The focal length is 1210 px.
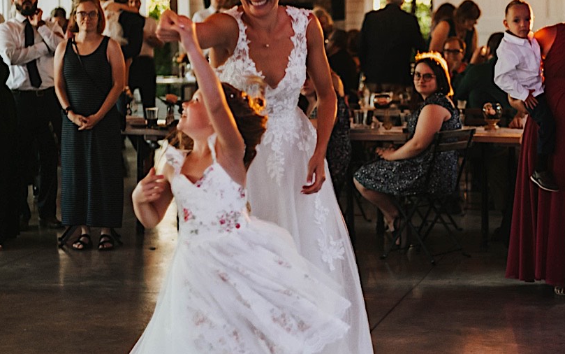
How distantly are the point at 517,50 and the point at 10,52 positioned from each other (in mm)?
3739

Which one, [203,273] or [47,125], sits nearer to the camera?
[203,273]

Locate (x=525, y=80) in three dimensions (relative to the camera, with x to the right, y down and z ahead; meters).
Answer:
(1.21, -0.48, 5.98)

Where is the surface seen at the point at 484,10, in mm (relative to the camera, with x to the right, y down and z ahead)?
(2781, -2290, 16576)

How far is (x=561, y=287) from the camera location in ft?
20.2

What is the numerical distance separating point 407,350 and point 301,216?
1.36 metres

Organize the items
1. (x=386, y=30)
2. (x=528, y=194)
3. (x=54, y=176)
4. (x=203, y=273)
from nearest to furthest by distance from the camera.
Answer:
1. (x=203, y=273)
2. (x=528, y=194)
3. (x=54, y=176)
4. (x=386, y=30)

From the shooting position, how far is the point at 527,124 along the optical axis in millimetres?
6214

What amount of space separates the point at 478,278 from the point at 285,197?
2951mm

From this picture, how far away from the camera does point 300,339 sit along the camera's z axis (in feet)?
11.6

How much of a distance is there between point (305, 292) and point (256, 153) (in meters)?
0.55

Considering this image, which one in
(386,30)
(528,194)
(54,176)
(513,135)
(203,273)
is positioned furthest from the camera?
(386,30)

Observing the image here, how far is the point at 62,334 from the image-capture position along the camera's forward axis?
18.3 ft

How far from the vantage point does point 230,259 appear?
354cm

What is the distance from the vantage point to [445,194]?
728 cm

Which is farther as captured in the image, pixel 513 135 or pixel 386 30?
pixel 386 30

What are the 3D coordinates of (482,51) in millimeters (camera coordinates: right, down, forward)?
(1669, -1047, 10021)

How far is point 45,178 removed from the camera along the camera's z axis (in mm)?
8679

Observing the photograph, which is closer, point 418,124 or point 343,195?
point 418,124

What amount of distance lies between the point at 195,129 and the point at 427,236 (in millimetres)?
4738

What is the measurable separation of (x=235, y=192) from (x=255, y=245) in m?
0.17

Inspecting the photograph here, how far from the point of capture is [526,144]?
623 centimetres

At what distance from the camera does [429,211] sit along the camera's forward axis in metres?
7.34
